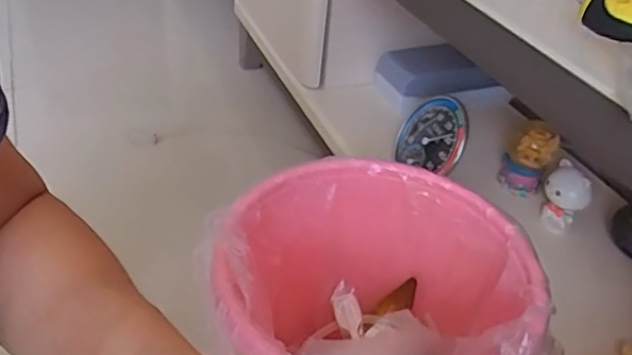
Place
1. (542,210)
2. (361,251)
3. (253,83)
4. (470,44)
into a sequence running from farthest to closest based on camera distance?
1. (253,83)
2. (542,210)
3. (361,251)
4. (470,44)

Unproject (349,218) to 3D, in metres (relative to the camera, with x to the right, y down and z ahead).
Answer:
(0.033, 0.041, 0.605)

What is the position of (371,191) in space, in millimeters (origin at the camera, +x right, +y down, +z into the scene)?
(55, 14, 594)

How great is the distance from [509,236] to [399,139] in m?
0.308

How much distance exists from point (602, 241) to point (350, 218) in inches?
12.97

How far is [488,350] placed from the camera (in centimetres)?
40.7

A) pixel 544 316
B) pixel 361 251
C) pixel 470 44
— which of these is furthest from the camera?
pixel 361 251

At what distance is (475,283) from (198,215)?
67.95 inches

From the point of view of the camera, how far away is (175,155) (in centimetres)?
217.6

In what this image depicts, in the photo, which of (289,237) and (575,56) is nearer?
(575,56)

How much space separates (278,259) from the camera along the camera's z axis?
1.886 feet

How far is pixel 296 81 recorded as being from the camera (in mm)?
966

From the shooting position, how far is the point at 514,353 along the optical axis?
16.14 inches

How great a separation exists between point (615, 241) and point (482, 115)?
241mm

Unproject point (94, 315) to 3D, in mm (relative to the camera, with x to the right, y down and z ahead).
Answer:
(-102, 63, 279)

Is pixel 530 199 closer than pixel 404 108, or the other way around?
pixel 530 199

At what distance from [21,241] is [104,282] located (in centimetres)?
5.7

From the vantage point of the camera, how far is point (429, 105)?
31.18 inches

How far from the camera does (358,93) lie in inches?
38.35

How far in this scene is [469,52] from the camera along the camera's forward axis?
0.563m

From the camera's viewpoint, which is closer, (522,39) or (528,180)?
(522,39)

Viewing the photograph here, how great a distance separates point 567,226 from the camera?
28.67 inches

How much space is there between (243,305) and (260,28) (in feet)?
2.362
